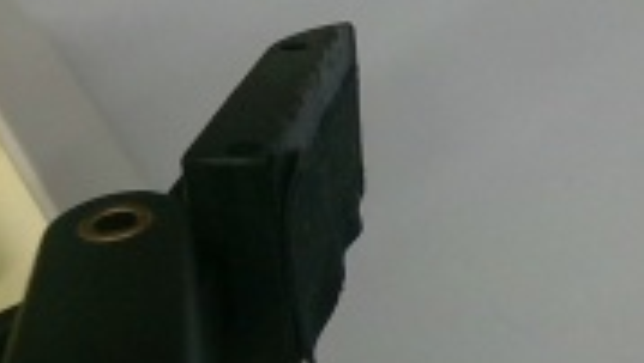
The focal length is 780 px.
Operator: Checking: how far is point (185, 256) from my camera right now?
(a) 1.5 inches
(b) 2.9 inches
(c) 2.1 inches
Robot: (b)
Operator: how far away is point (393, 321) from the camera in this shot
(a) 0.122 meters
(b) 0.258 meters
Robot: (b)
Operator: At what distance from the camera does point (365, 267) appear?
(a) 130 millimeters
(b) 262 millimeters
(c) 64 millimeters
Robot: (b)
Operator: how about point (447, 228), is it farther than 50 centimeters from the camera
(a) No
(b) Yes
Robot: (a)
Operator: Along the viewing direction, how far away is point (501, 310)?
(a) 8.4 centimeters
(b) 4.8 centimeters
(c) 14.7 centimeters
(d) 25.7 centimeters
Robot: (d)
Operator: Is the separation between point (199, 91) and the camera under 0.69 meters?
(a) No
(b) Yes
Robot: (b)
